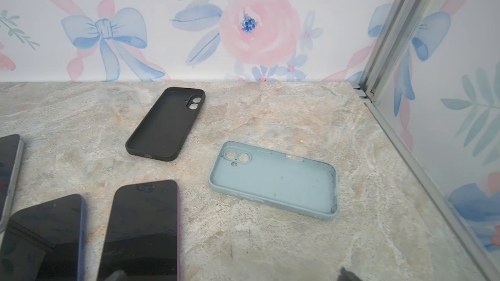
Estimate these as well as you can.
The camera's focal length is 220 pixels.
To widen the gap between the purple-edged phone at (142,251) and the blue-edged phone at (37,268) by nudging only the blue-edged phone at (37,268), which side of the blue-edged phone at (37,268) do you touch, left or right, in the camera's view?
Right
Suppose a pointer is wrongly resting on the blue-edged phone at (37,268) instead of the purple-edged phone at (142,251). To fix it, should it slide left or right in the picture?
Right
